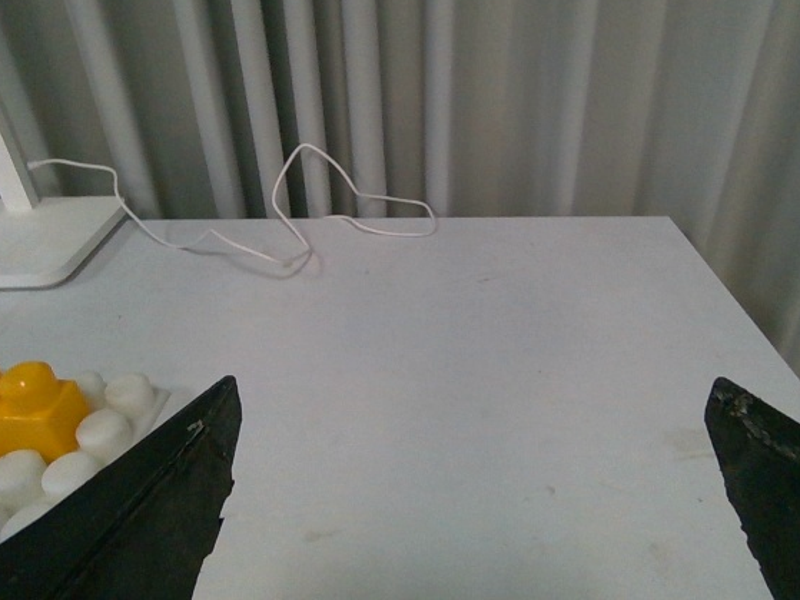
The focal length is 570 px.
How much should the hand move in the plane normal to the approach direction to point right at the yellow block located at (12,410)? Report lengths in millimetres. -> The sideways and vertical offset from the gripper's axis to the yellow block located at (12,410) is 221 mm to the left and 146 mm down.
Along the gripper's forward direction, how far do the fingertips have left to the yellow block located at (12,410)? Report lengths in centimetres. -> 14.2 cm forward.
